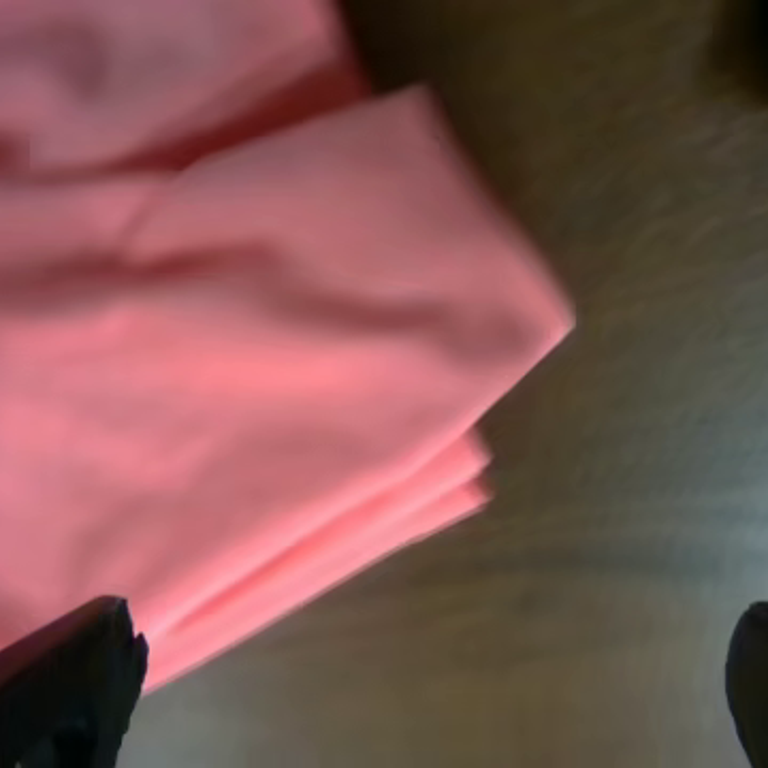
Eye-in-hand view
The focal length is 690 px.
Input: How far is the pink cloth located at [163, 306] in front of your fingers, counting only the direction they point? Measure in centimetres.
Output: About 8.4 cm
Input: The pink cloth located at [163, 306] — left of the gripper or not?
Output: Yes
